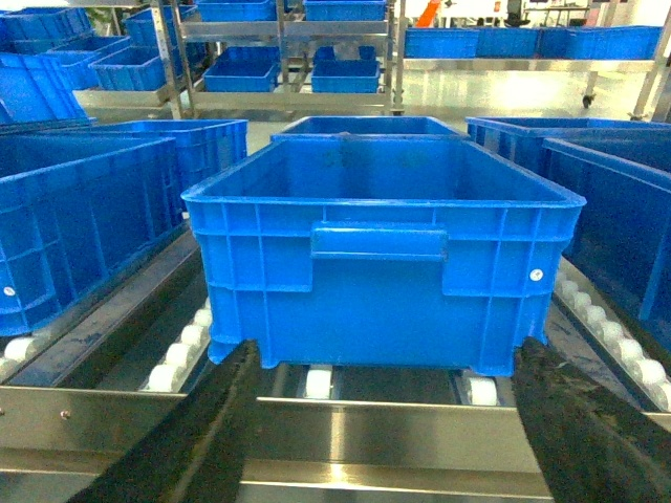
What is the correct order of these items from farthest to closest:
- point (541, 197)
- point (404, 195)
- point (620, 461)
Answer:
point (404, 195)
point (541, 197)
point (620, 461)

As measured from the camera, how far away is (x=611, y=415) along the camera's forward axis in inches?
2.86

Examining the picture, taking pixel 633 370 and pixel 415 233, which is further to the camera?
pixel 633 370

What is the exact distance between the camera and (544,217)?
0.313 metres

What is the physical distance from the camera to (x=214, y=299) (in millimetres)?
363

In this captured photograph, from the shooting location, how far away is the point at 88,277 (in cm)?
51.7

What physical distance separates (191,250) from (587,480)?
1.964 ft

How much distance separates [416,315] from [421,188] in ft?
1.425

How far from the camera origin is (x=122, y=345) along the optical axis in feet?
1.443

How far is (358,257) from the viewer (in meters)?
0.305

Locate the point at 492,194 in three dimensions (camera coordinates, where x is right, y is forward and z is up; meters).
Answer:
(0.201, 0.563, 0.088)

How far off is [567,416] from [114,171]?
627 mm

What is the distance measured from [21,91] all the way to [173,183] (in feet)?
1.797

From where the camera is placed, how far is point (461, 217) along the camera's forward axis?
0.312 meters

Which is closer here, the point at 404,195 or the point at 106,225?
the point at 106,225

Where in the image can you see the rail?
(398, 429)

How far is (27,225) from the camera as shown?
42.8 cm

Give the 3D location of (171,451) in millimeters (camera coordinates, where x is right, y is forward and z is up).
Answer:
(-27, 66, -31)
